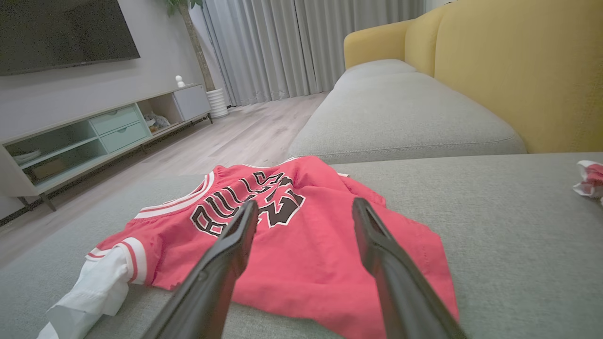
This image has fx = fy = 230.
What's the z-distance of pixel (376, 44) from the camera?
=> 233 cm
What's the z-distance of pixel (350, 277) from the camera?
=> 19 cm
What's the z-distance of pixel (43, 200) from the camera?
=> 169 cm
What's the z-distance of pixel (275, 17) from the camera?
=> 315 cm
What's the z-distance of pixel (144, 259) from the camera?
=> 23 cm
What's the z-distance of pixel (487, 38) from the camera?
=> 67 cm
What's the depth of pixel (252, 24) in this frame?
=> 326 cm
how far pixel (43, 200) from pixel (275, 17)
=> 328 cm
